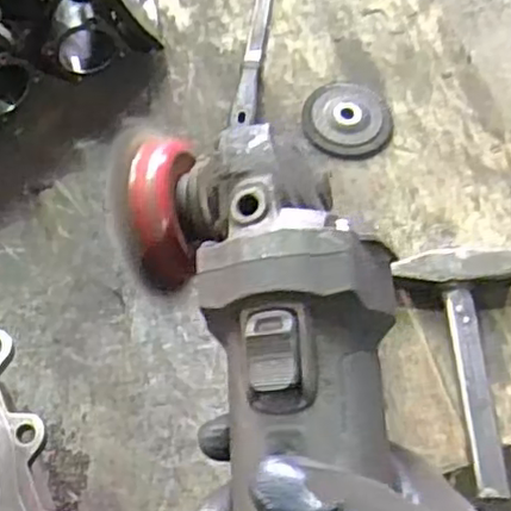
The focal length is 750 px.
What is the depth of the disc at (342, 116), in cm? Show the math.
Opposite edges: (301, 121), (392, 121)
Real size ~ 9.9 cm
Size in pixels = 392 - 301 = 91 px
Distance = focal length * real size / size in pixels = 750 * 9.9 / 91 = 81.6 cm
